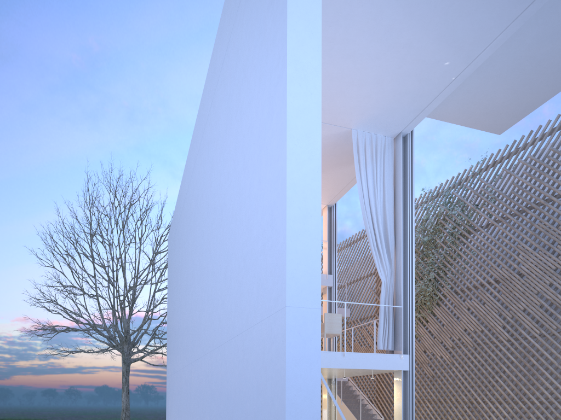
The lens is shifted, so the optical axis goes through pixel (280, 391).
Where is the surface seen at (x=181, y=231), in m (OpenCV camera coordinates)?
(-1.56, -2.51, 7.06)

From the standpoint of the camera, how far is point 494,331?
5748 mm

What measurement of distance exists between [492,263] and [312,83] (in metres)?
4.31

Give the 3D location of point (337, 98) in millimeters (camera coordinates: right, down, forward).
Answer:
(534, -2731, 4206)

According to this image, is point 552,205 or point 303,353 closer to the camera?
point 303,353

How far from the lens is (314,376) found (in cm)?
231

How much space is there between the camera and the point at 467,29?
342 cm

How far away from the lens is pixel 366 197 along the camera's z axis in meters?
4.69

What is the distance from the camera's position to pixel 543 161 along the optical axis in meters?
5.26

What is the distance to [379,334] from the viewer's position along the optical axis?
4.70m

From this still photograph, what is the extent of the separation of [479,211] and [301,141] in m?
4.60

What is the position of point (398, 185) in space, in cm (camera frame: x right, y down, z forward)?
(125, -217, 476)

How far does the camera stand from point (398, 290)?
4.74 metres

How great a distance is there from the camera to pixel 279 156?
2391 millimetres

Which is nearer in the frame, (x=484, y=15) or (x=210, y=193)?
(x=484, y=15)

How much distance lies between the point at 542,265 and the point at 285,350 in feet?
14.3

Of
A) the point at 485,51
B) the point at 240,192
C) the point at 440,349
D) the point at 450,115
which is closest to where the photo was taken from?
the point at 240,192

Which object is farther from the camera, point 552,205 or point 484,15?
point 552,205

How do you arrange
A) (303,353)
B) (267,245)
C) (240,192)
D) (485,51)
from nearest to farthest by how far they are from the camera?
(303,353) → (267,245) → (240,192) → (485,51)

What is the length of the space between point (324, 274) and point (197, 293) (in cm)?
205

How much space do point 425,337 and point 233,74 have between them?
14.9ft

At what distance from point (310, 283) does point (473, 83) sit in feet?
11.6

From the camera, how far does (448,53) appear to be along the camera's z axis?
3.65 metres
